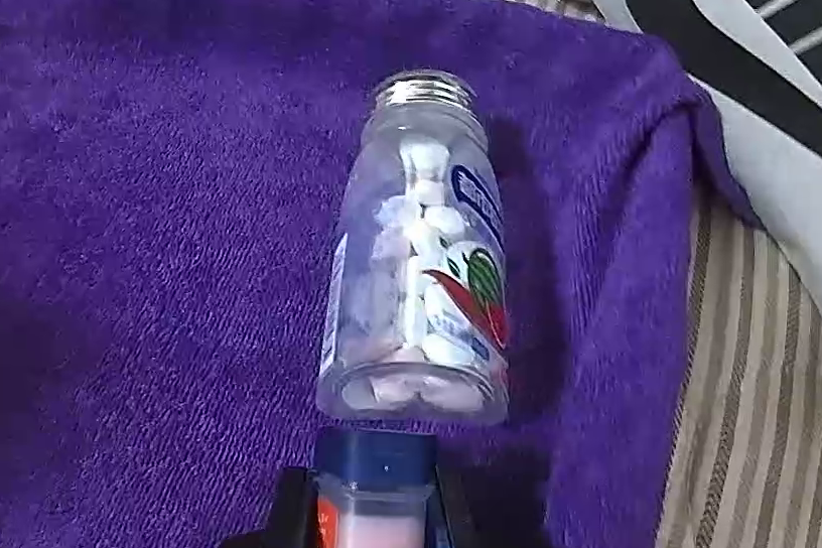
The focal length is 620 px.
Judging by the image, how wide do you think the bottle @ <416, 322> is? It's about 3.4 cm across.
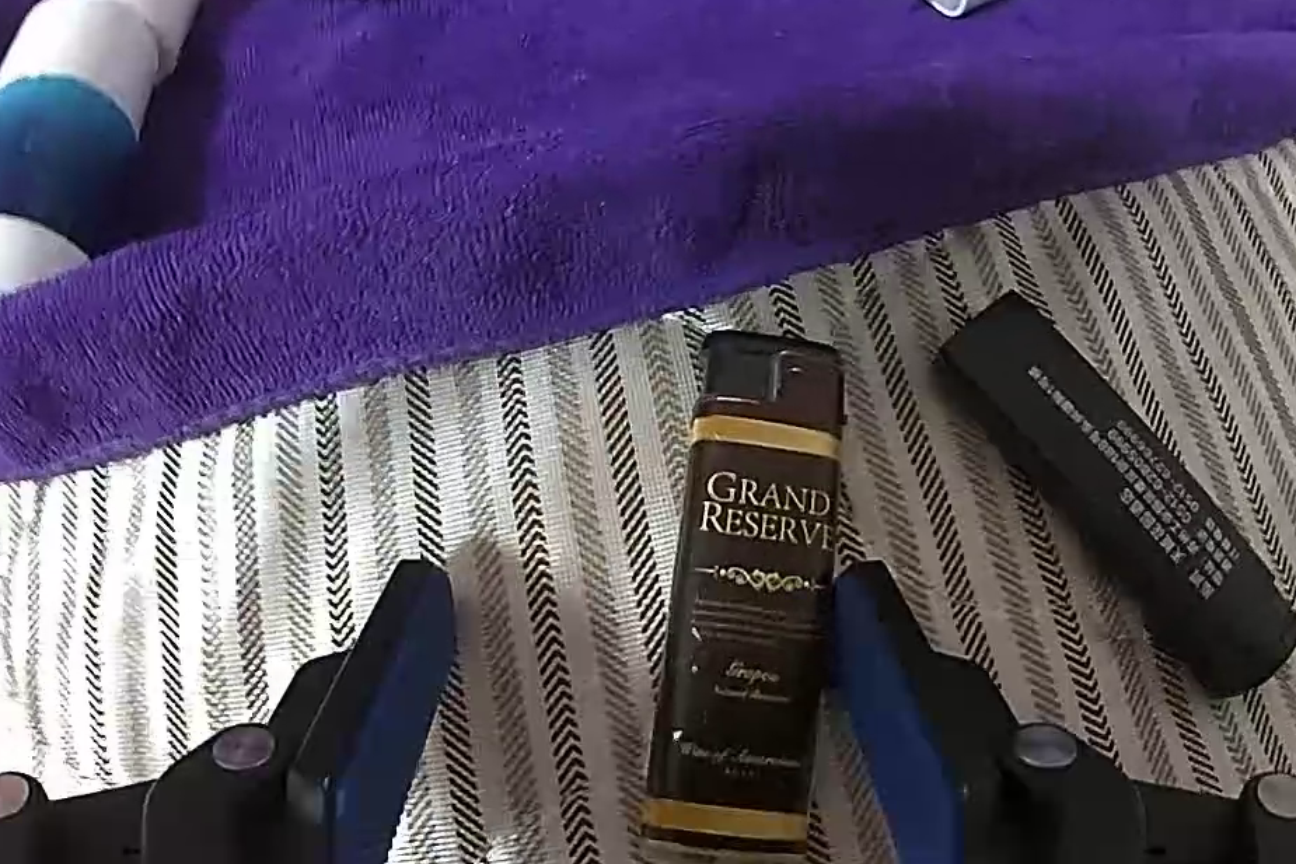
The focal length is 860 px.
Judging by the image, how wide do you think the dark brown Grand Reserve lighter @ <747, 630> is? It's about 2.2 cm across.
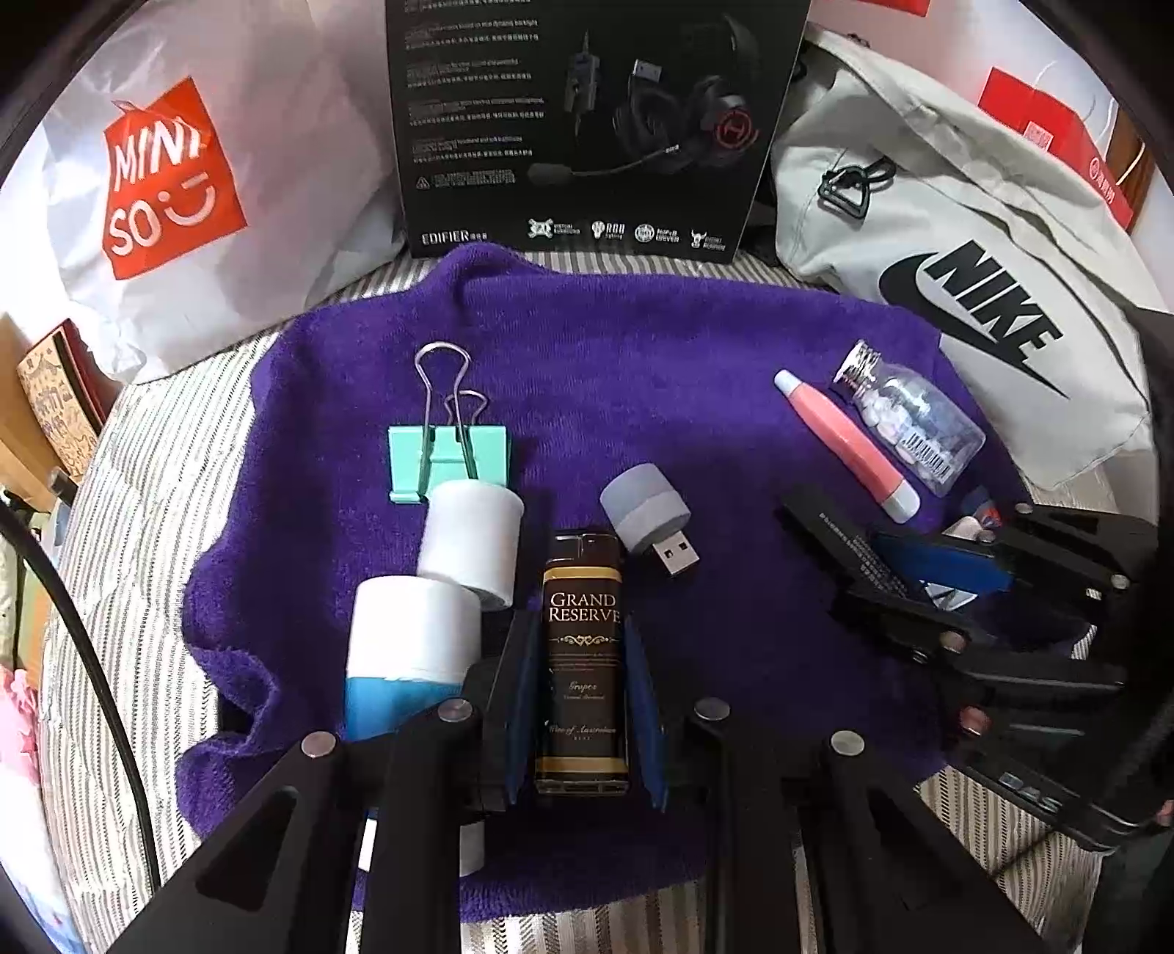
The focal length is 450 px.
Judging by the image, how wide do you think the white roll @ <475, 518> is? It's about 2.7 cm across.
